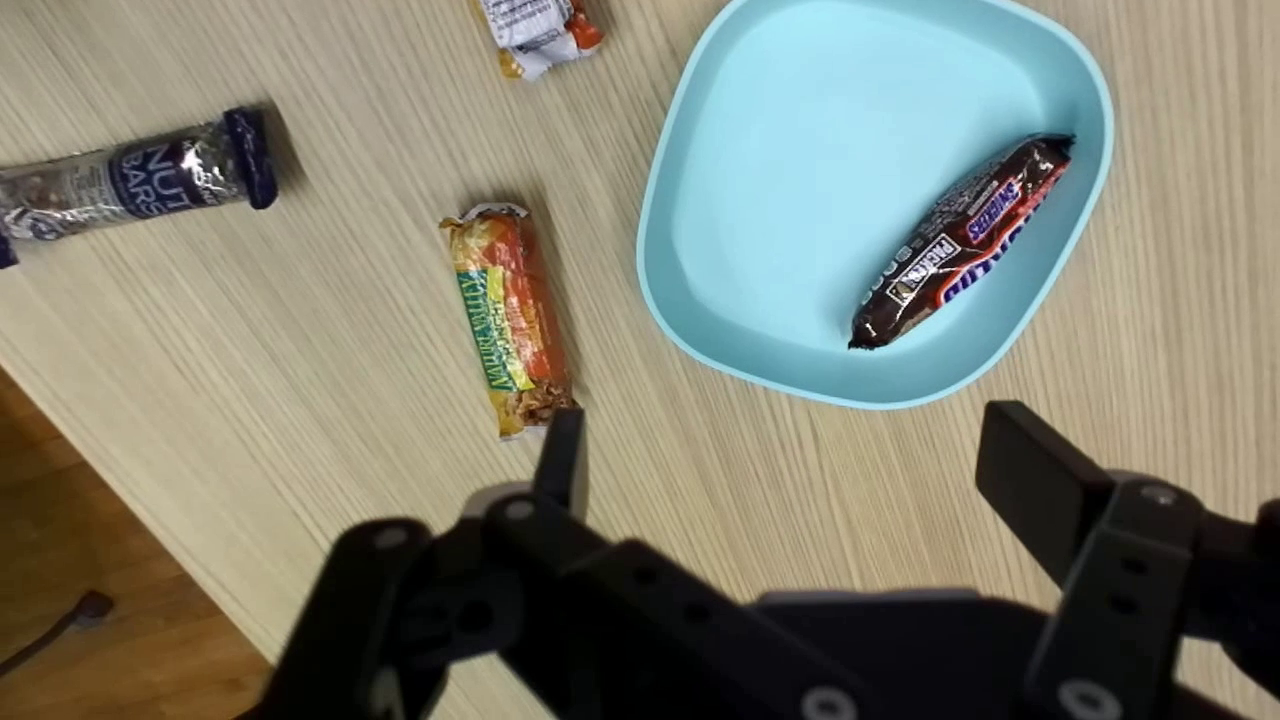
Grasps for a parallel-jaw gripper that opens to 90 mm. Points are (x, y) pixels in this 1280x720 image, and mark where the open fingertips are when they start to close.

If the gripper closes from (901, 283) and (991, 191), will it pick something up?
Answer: No

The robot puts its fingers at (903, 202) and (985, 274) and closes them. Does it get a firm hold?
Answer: Yes

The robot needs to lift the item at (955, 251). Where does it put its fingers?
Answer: [[899, 190], [990, 280]]

